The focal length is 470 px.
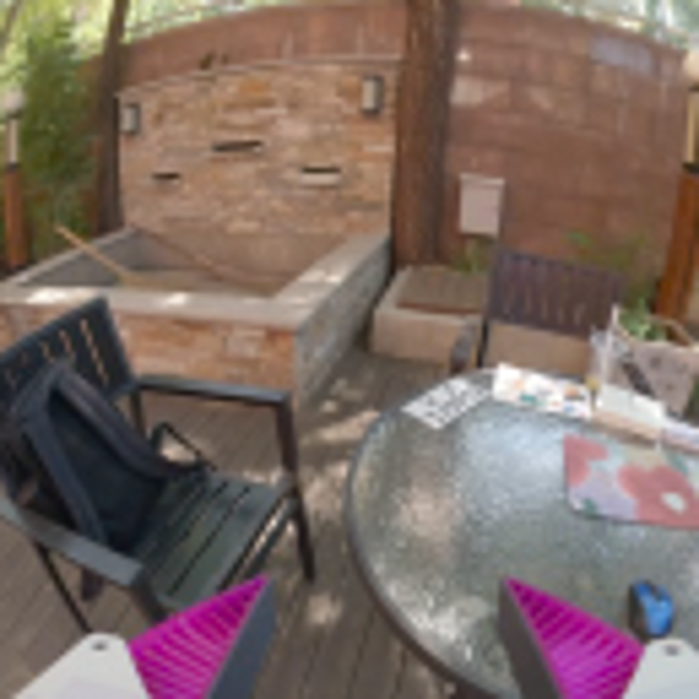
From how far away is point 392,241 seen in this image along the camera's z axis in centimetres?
353.7

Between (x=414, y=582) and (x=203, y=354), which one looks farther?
(x=203, y=354)

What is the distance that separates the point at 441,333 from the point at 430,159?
144.7 cm

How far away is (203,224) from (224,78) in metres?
1.312

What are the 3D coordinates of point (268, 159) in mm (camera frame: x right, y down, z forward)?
(-664, -1533, 3562)

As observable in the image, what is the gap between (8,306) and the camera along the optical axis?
243.6 centimetres

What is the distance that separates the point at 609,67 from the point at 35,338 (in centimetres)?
387.1

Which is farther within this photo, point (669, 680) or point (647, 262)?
point (647, 262)

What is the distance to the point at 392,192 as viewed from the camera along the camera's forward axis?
3423 millimetres

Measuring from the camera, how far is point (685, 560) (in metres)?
0.503

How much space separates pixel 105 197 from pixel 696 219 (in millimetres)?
4655

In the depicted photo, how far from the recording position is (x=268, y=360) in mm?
2083

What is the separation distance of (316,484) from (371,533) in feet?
3.921

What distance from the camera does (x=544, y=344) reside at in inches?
96.00

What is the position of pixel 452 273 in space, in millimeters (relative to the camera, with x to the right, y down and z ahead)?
(741, -568, 3392)

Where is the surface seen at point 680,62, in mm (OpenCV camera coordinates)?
(2495, -2429, 2476)

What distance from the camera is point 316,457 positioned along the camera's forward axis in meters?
1.897

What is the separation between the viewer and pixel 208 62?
3.502 meters

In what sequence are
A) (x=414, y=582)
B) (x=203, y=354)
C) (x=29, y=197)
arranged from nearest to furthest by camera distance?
(x=414, y=582), (x=203, y=354), (x=29, y=197)

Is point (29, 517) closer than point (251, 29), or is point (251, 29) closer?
point (29, 517)

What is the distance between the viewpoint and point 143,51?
357.8cm

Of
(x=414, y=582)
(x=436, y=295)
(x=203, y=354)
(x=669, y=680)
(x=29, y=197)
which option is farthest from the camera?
(x=29, y=197)

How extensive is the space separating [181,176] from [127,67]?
1.532 m
